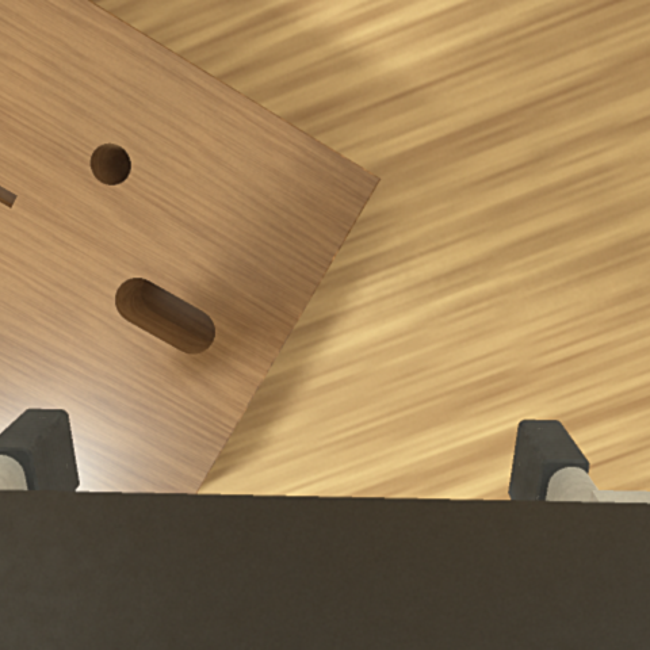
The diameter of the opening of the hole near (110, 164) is 1 cm.
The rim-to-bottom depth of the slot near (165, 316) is 2 cm.
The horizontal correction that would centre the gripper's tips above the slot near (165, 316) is 5 cm.
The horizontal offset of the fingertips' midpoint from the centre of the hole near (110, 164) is 9 cm.
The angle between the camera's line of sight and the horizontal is 81°.
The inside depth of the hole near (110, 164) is 2 cm.
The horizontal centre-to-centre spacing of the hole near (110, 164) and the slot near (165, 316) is 4 cm.
